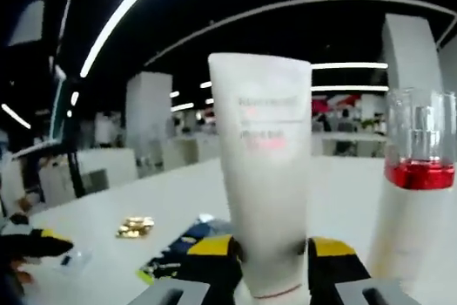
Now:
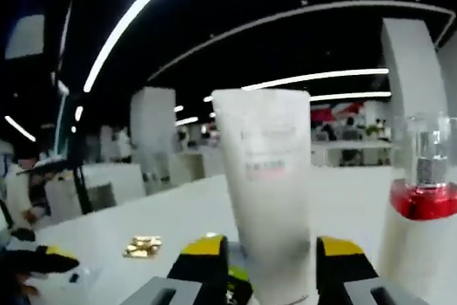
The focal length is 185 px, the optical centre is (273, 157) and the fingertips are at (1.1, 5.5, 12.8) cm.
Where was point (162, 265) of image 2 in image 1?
[154, 245]
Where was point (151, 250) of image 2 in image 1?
[144, 230]
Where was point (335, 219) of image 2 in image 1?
[329, 205]
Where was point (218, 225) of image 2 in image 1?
[211, 207]
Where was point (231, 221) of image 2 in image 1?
[224, 200]
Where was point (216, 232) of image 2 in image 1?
[209, 213]
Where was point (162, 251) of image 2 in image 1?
[154, 231]
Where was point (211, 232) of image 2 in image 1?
[205, 213]
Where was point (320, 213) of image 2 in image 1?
[315, 199]
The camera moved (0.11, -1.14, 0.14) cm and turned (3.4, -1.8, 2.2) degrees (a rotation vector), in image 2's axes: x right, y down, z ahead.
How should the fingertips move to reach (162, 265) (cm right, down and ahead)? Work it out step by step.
Same point in image 1: (154, 245)
Lens distortion: too large to triangulate
Depth: about 20.0 cm
Right of the camera: about -16.3 cm
Down from the camera: about 15.8 cm
From the fingertips = (right, down, depth) - fingertips = (-16.3, 15.8, 20.0) - (1.1, 5.5, 12.8) = (-17.4, 10.3, 7.2) cm
Between the fingers? no
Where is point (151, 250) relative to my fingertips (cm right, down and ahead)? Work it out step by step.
Same point in image 1: (144, 230)
Lens distortion: too large to triangulate
Depth: about 23.4 cm
Right of the camera: about -20.6 cm
Down from the camera: about 15.8 cm
From the fingertips = (right, down, depth) - fingertips = (-20.6, 15.8, 23.4) - (1.1, 5.5, 12.8) = (-21.7, 10.3, 10.6) cm
Between the fingers? no
